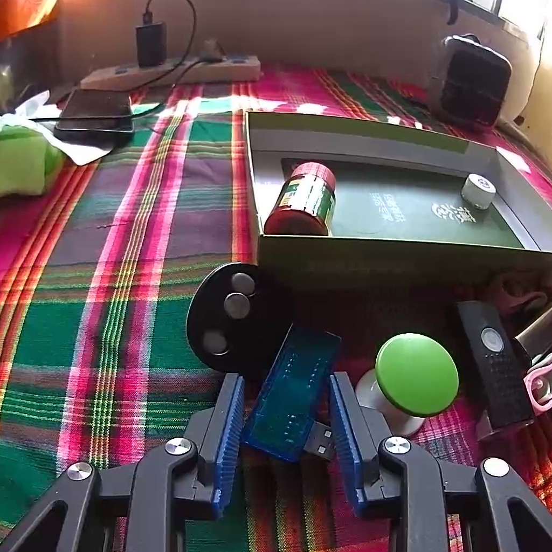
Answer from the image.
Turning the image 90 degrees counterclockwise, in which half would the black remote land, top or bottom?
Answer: top
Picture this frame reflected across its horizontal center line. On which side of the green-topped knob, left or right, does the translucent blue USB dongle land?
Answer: left
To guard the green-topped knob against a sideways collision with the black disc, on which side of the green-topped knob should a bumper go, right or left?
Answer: left
